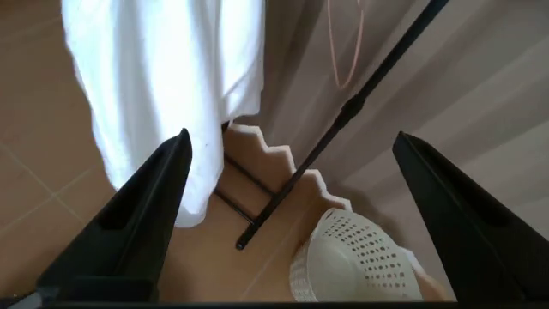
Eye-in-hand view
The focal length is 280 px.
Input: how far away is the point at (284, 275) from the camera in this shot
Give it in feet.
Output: About 4 feet
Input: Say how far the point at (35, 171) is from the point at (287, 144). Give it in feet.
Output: About 4 feet
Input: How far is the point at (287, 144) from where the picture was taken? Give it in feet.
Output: About 5 feet
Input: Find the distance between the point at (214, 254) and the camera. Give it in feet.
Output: About 4 feet
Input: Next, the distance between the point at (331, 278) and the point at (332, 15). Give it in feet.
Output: About 3 feet
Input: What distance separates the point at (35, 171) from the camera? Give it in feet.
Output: About 4 feet
